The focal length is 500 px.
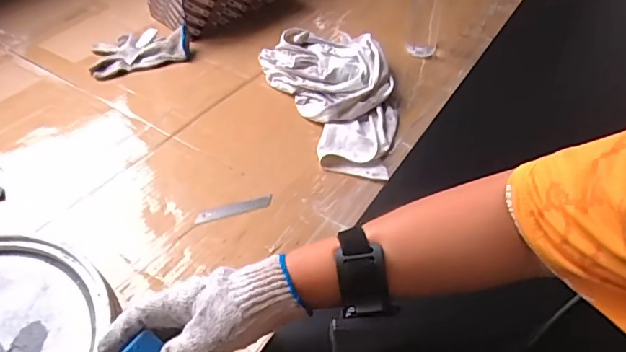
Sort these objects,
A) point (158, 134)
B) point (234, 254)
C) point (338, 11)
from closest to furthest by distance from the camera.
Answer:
1. point (234, 254)
2. point (158, 134)
3. point (338, 11)

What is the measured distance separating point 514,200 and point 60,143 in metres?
0.627

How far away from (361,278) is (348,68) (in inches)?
19.59

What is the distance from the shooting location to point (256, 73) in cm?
86.2

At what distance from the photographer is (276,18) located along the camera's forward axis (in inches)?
42.47

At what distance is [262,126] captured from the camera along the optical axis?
30.15 inches

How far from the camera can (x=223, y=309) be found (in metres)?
0.360

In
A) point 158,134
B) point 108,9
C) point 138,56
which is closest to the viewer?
point 158,134

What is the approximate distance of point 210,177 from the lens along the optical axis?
2.191 ft

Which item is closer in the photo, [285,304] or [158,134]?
[285,304]

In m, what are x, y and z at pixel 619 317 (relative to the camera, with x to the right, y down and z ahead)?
(0.196, 0.091, 0.334)

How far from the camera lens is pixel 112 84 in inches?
32.67

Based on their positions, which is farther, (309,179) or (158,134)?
(158,134)

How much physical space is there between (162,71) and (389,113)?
399 millimetres

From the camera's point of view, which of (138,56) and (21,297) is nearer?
(21,297)

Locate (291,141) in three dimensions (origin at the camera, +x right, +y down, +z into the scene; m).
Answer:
(-0.033, -0.053, 0.748)

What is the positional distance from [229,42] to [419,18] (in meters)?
0.492

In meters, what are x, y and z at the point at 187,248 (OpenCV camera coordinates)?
(-0.150, 0.087, 0.590)

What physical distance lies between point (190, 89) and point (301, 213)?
33.8 centimetres

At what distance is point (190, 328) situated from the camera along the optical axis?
36.3 centimetres

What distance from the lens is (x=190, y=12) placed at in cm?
91.5

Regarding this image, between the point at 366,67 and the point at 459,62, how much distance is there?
21.2 cm

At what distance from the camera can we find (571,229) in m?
0.319
